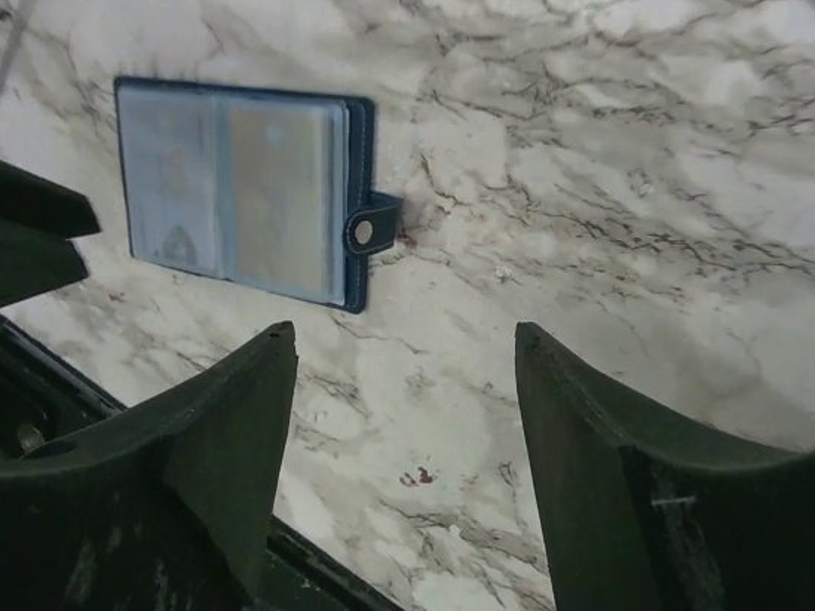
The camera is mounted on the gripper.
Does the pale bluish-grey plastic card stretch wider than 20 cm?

no

